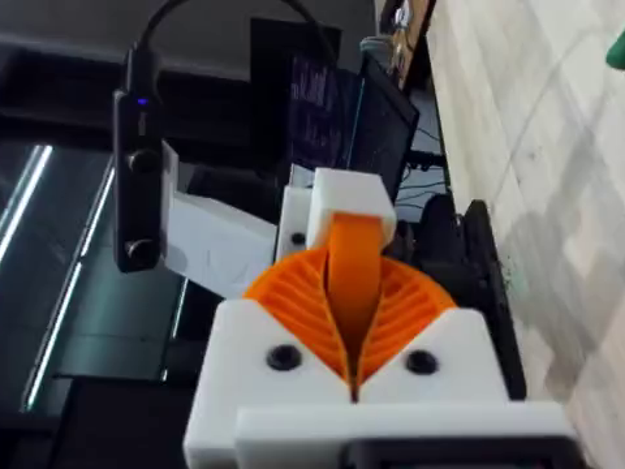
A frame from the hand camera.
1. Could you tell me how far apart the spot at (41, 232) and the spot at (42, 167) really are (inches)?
Estimated: 17.4in.
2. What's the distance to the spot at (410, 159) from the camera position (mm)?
1107mm.
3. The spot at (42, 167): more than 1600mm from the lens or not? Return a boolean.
true
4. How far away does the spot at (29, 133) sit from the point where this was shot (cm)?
Looks like 309.3cm.
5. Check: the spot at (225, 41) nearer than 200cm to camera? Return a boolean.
false
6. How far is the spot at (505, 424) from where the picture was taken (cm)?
Roughly 10.4cm from the viewpoint.
